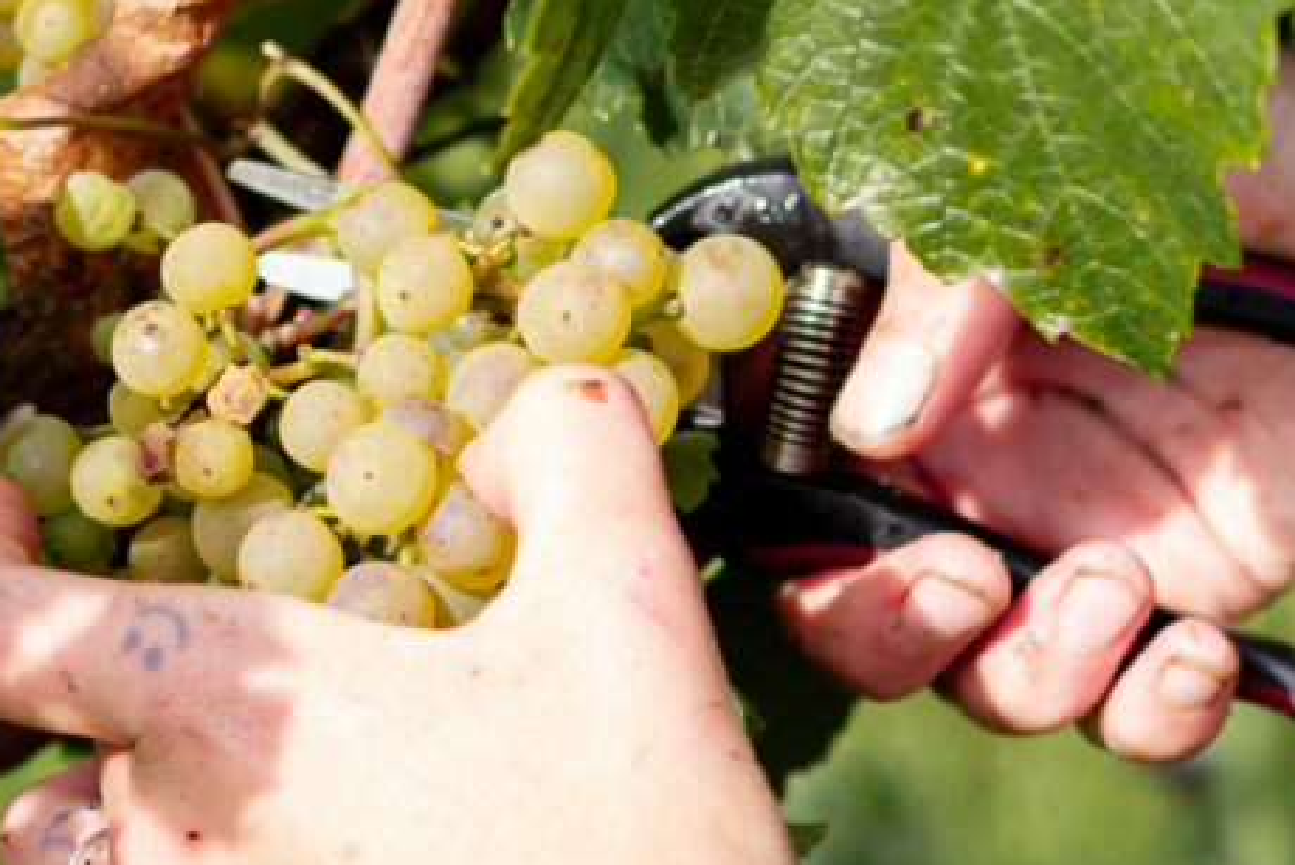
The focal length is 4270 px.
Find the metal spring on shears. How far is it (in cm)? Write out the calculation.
Pixel: (812, 364)
Edges: (784, 474), (837, 263)
Apparent size = √((837 − 784)² + (474 − 263)²) = 218 px
Actual size ≈ 3.0 cm
Depth = focal length × actual size / apparent size = 4270 × 3.0 / 218 = 58.8 cm
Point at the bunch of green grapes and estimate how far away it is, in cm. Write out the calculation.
Pixel: (375, 393)
Edges: (23, 488), (769, 257)
Apparent size = √((769 − 23)² + (488 − 257)²) = 781 px
Actual size ≈ 9.6 cm
Depth = focal length × actual size / apparent size = 4270 × 9.6 / 781 = 52.5 cm
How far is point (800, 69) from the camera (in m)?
0.497
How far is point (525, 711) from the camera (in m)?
0.477
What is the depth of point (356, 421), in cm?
52.5
